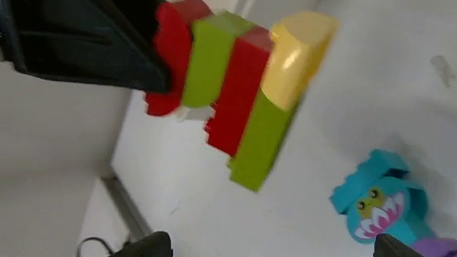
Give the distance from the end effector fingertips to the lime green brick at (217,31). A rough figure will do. around 11 centimeters
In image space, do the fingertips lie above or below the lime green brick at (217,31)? below
